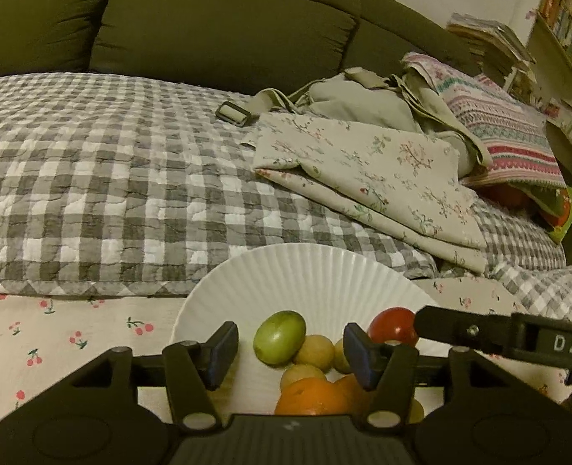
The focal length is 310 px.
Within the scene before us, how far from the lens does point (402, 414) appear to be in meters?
0.058

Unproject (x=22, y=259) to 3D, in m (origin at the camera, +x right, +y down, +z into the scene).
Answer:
(-0.181, 0.014, 0.157)

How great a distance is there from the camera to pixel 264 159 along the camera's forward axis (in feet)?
0.892

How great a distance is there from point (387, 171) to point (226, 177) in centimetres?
24.0

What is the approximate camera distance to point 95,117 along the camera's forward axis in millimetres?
284

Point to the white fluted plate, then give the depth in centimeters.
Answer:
(295, 271), 22.8 centimeters

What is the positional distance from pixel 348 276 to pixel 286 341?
0.089 meters

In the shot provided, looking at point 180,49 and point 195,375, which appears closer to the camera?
point 195,375

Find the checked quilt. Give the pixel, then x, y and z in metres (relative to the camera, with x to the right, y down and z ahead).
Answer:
(84, 174), at (-0.152, -0.046, 0.199)

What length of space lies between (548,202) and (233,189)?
659 millimetres

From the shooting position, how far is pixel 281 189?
0.278 meters

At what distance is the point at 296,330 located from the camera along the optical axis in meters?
0.177

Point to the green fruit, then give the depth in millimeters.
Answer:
(279, 337), 172 millimeters

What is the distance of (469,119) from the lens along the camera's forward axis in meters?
0.471

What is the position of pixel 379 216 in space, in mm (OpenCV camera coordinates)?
(92, -17, 299)

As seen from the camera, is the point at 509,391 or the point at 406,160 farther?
the point at 406,160

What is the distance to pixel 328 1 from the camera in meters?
0.591

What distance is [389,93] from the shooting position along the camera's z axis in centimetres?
56.0

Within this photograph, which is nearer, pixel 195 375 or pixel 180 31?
pixel 195 375

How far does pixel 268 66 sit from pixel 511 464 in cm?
69.3
